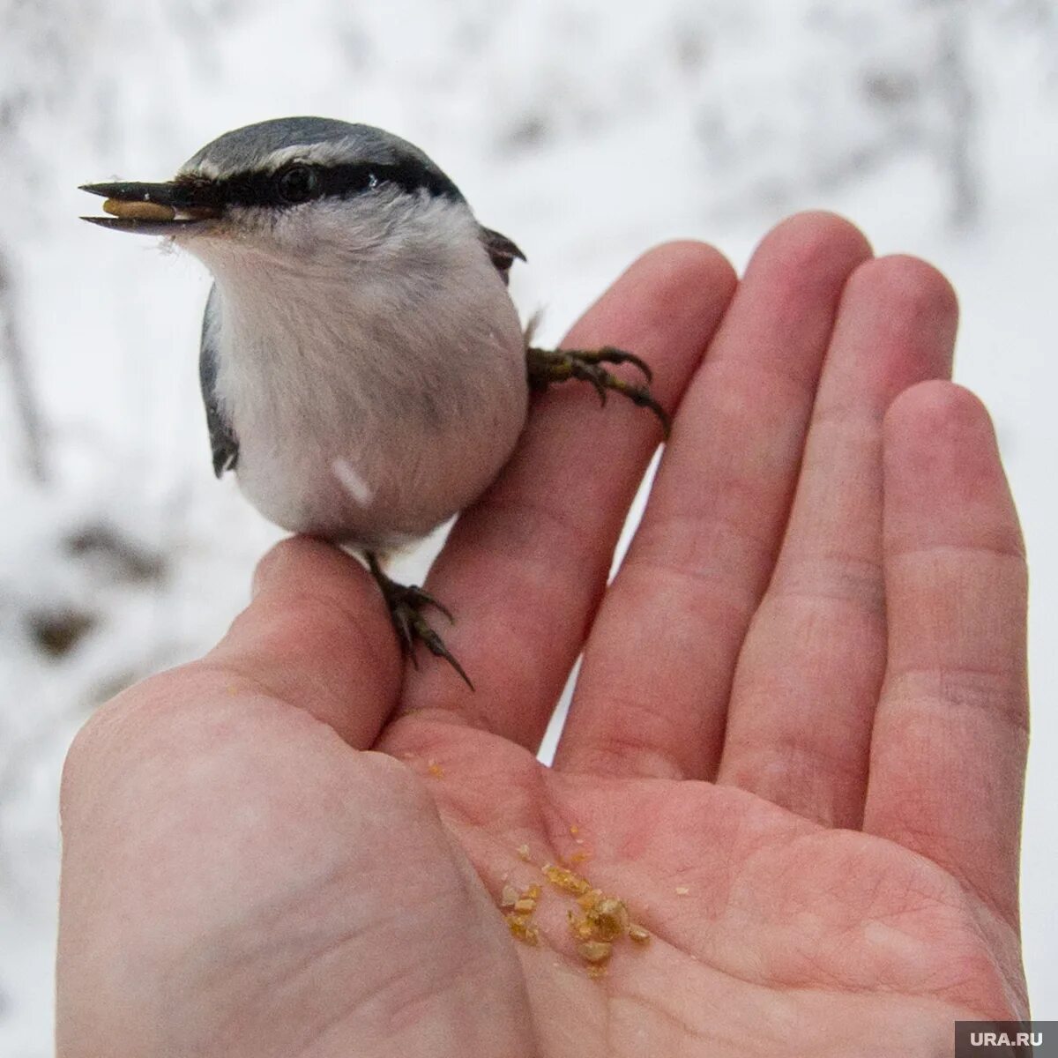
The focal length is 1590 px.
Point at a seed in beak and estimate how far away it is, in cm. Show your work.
Location: (137, 210)
Edge pixels: (102, 206), (175, 213)
Apparent span = √((175 - 102)² + (213 - 206)²) = 73 px
Real span ≈ 1.0 cm
Distance from the camera = focal length · real span / apparent span = 1590 · 1.0 / 73 = 21.8 cm
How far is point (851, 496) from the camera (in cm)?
26.1
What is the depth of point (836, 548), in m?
0.258
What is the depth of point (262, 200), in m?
0.222
